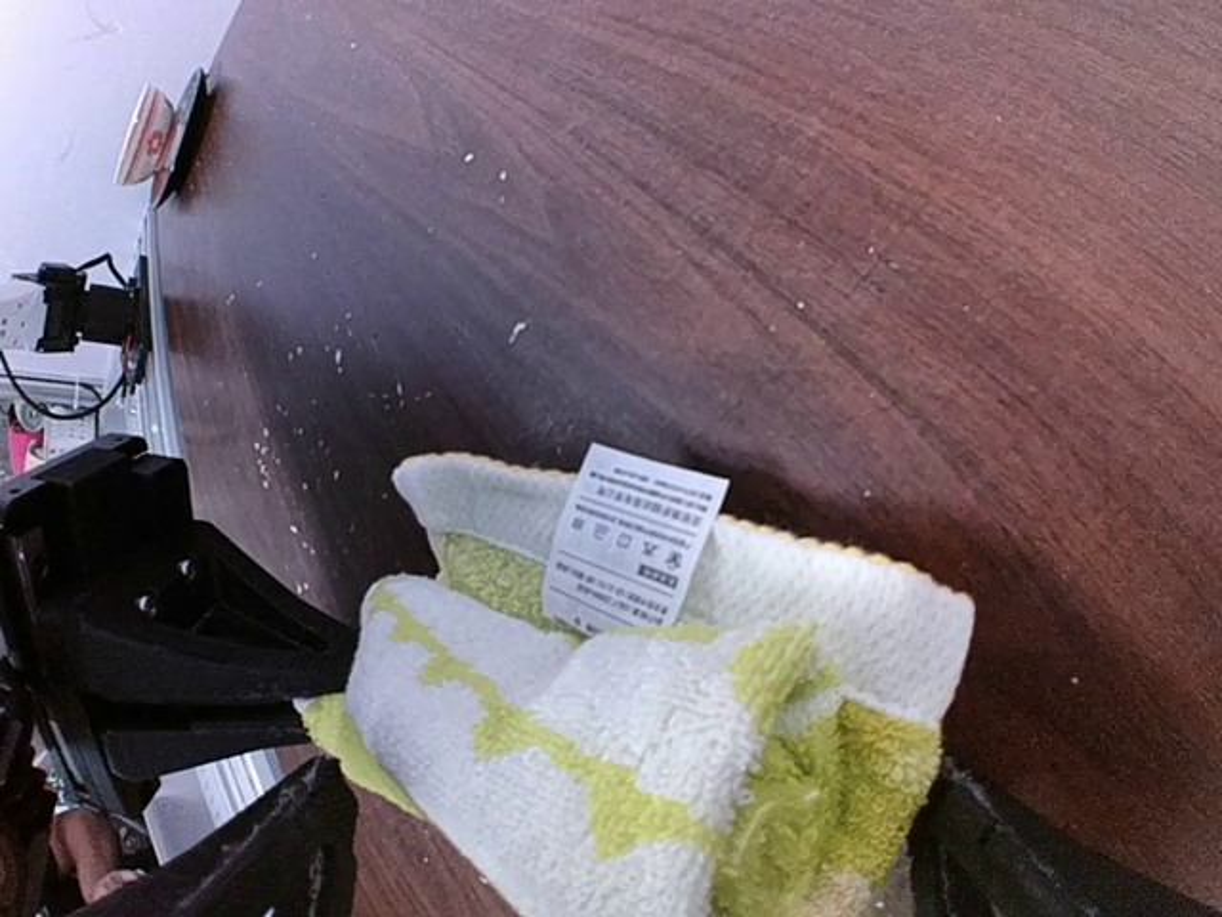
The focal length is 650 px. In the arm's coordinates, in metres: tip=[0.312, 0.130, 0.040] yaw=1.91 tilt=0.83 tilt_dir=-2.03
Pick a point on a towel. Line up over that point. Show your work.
Towel: pixel (732, 763)
Where the gripper would land: (630, 801)
Gap right in the picture: about 0.021 m
Gap up in the picture: about 0.012 m
Picture right, in the arm's axes = (cos(yaw), sin(yaw)) = (cos(1.91), sin(1.91)) = (-0.333, 0.943)
Picture up, in the arm's axes = (-sin(yaw), cos(yaw)) = (-0.943, -0.333)
Move = gap right * picture right + gap up * picture up = 0.021 * (-0.333, 0.943) + 0.012 * (-0.943, -0.333) = (-0.018, 0.016) m
New position = tip + move = (0.312, 0.130) + (-0.018, 0.016) = (0.294, 0.146) m
Length of the move = sqrt((-0.018)^2 + 0.016^2) = 0.024 m
Lined up to begin with (within 0.02 m)? 0.024 >= 0.02, so no
